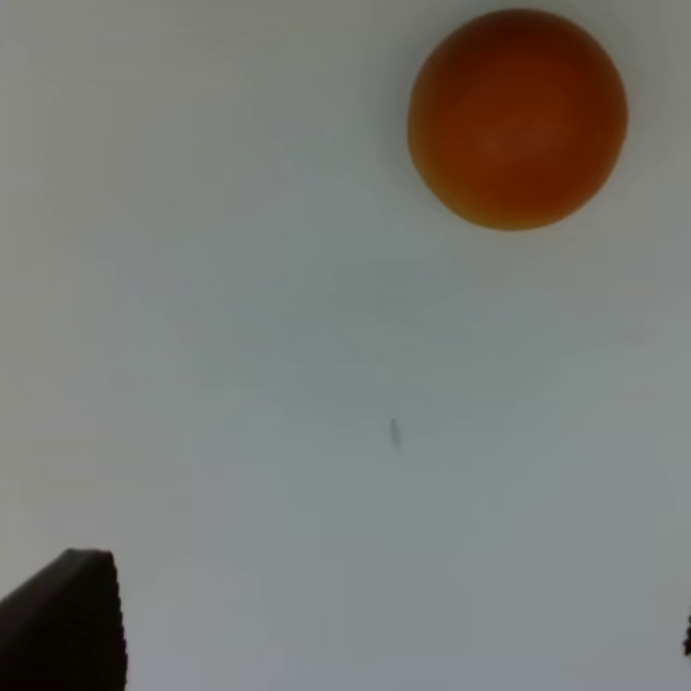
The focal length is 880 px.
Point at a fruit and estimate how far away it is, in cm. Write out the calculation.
Location: (517, 105)
Opposite edges: (439, 197), (595, 41)
Size in the image = √((595 − 439)² + (197 − 41)²) = 221 px
Actual size ≈ 6.7 cm
Distance from the camera = focal length × actual size ÷ size in the image = 880 × 6.7 ÷ 221 = 26.7 cm
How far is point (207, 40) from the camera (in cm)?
32.8
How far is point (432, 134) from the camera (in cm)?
27.8
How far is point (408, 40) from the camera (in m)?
0.320
